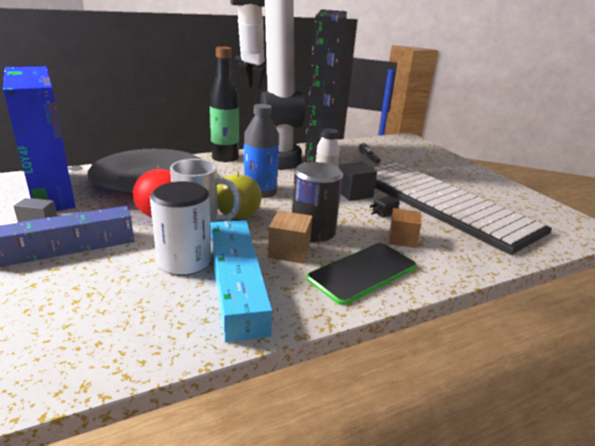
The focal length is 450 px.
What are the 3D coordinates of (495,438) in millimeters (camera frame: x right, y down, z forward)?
(582, 631, 1314)

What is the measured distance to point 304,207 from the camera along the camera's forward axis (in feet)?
2.211

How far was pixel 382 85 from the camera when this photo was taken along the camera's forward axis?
6.555ft

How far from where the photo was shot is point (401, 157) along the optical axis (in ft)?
3.532

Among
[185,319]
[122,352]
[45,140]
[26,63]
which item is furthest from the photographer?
[26,63]

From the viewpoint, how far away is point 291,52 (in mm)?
900

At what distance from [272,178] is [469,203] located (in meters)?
0.366

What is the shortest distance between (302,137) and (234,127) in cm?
60.3

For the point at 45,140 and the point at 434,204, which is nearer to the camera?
the point at 45,140

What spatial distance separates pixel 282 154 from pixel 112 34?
0.585 m

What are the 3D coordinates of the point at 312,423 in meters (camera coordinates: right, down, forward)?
(0.045, 0.589, 1.320)

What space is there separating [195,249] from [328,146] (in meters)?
0.379

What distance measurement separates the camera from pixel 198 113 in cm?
133.1

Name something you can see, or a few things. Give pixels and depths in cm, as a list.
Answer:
- cube (289, 237): 63.3 cm
- phone (361, 273): 62.3 cm
- box (324, 76): 85.0 cm

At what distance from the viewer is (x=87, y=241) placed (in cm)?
63.7

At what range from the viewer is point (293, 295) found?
1.912 ft

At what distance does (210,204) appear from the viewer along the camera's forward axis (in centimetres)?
67.5
